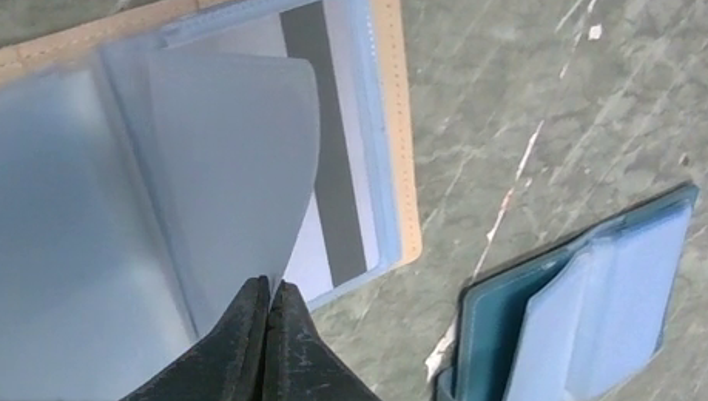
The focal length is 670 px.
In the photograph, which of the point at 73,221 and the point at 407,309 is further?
the point at 407,309

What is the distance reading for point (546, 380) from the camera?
0.312 m

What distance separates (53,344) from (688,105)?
0.287 m

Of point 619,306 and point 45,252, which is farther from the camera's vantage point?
point 619,306

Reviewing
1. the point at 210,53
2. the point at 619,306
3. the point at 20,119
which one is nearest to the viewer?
the point at 20,119

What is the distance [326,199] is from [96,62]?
0.080 meters

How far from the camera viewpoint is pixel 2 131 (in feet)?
0.473

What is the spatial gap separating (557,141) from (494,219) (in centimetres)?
4.0

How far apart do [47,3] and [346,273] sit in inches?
4.87

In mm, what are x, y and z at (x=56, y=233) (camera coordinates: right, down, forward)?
(-74, 8, 160)

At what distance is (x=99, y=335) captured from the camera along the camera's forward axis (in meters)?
0.176

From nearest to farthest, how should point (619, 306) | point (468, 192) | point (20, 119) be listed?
point (20, 119) → point (468, 192) → point (619, 306)

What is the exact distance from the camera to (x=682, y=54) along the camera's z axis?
0.298 metres

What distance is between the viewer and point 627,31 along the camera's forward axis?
268mm

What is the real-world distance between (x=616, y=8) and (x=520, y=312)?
0.413 ft

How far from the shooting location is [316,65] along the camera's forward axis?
7.33 inches

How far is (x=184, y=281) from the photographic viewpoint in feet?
0.614

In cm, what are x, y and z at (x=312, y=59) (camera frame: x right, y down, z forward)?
(-1.2, -3.9, 18.5)

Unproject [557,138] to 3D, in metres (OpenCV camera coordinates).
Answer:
(0.079, -0.024, 0.269)

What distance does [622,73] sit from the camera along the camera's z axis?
27.7 centimetres

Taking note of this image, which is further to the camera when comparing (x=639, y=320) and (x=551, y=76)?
(x=639, y=320)

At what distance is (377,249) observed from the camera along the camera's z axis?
227mm
